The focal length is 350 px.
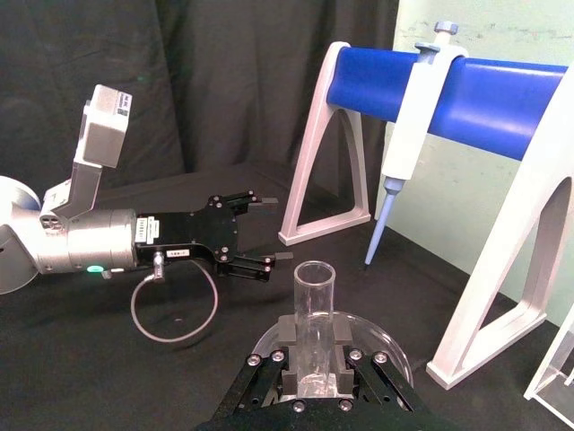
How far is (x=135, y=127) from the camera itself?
68.0cm

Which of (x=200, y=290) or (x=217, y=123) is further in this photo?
(x=217, y=123)

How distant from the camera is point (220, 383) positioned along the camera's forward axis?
1.083 ft

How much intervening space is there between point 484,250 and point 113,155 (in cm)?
29.5

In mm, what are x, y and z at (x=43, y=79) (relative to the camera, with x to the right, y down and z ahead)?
(-401, -226, 578)

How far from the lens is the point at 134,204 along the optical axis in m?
0.647

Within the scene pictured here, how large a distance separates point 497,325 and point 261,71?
0.632 m

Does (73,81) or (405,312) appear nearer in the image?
(405,312)

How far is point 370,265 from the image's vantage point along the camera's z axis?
1.630 feet

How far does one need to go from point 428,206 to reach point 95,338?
0.757 metres

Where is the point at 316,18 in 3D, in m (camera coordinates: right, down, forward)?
(0.062, -0.412, 0.731)

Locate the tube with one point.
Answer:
(311, 310)

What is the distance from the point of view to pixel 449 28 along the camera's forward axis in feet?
0.960

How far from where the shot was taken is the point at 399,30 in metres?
0.795

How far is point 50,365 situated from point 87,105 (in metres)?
0.267

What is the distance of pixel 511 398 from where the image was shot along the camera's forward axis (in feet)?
1.053

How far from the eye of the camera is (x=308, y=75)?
0.782 m

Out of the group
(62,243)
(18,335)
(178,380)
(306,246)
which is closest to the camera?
(62,243)
